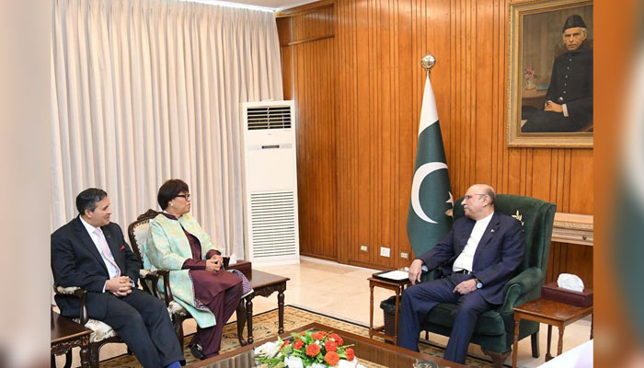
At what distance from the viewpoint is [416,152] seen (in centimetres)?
548

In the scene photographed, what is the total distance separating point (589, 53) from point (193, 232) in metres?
3.30

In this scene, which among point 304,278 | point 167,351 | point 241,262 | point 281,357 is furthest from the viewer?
point 304,278

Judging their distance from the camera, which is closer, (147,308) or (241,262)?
(147,308)

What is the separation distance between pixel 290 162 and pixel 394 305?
3.07 m

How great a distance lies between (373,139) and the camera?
6.15 m

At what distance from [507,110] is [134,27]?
150 inches

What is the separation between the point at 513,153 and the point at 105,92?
3964 mm

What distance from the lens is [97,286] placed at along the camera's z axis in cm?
338

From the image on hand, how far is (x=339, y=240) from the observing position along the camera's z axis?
660cm

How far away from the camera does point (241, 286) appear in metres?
3.89

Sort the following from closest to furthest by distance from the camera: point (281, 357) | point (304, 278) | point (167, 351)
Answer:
point (281, 357), point (167, 351), point (304, 278)

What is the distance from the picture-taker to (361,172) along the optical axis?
20.7 ft

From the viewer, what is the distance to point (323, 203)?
6.87 m

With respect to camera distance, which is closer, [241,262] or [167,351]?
[167,351]

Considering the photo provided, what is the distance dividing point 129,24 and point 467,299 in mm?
4434

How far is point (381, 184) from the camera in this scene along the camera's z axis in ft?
20.1

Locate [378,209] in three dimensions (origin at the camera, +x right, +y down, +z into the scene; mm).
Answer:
(618, 276, 6180)

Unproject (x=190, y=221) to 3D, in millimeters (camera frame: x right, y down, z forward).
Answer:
(-932, 265, 4023)

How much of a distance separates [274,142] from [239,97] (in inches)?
28.7

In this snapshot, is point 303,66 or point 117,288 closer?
point 117,288

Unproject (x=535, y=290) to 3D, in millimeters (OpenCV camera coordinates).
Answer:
(1326, 659, 3510)

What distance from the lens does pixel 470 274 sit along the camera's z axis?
367 cm
